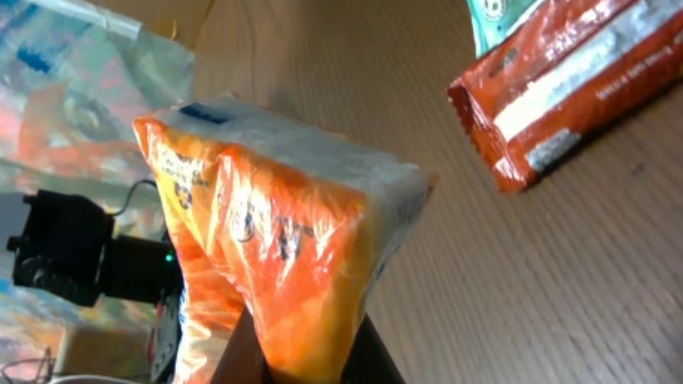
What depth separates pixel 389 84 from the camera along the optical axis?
281 millimetres

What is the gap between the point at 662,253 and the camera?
0.468ft

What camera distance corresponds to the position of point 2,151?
0.96 m

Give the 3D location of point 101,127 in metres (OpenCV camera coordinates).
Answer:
(-0.523, -0.141, 0.999)

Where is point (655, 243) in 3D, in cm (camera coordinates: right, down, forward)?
(8.7, 1.4, 14.5)

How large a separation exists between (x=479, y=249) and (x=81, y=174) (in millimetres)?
1090

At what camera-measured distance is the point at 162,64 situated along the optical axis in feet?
3.09

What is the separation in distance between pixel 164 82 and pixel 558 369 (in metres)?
0.96

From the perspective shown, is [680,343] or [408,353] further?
[408,353]

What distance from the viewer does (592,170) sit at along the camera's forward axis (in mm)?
166

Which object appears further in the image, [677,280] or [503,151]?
[503,151]

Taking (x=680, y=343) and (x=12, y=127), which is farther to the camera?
(x=12, y=127)

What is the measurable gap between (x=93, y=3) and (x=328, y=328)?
940 mm

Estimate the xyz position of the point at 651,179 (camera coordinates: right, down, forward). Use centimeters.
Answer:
(9.0, -0.4, 15.0)

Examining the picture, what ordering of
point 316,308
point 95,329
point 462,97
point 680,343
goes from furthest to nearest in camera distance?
point 95,329 → point 462,97 → point 680,343 → point 316,308

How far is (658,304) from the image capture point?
5.55 inches

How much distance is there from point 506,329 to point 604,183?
2.33 inches

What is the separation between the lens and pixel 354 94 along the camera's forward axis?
0.31m

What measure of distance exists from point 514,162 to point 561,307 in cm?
5.0

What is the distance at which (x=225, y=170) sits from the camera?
0.07 meters

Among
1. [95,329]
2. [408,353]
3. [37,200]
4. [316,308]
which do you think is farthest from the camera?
[95,329]

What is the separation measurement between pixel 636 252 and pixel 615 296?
1.4 cm

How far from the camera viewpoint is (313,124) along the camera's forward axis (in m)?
0.35
